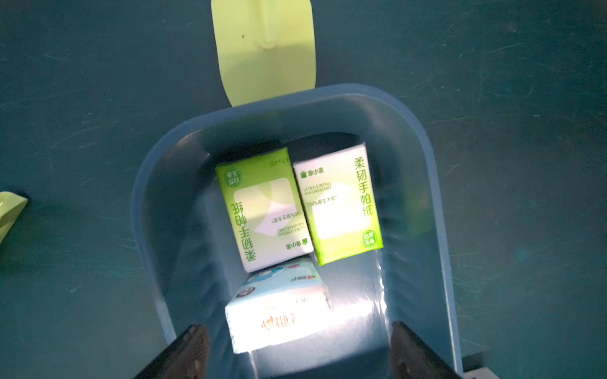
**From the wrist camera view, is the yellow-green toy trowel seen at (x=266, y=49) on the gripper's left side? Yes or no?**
Yes

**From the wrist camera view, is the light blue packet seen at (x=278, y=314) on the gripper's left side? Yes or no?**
Yes

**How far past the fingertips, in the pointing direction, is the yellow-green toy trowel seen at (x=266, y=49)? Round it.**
12 centimeters

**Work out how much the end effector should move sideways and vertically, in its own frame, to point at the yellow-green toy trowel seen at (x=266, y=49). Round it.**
Left by 2 centimeters, then up by 11 centimeters

